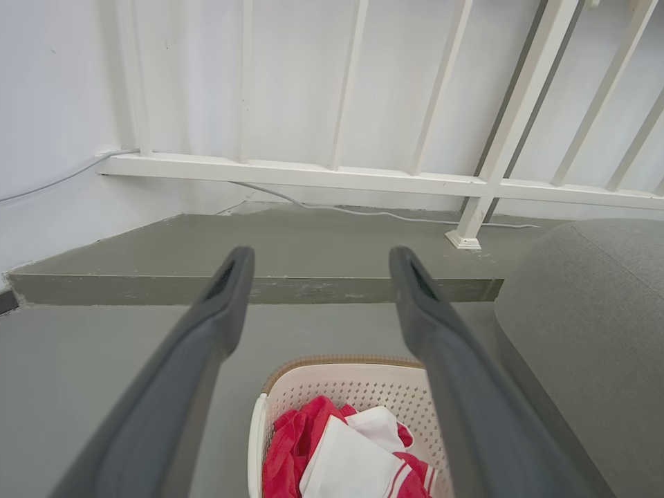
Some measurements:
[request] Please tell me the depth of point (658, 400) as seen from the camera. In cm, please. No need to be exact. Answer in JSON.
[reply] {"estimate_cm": 39}
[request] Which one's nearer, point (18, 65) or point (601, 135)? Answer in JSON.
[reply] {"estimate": "point (18, 65)"}
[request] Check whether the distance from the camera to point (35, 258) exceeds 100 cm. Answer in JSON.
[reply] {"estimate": false}
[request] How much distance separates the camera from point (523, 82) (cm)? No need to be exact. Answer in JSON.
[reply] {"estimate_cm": 73}
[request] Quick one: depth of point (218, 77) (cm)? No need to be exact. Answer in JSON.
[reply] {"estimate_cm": 74}
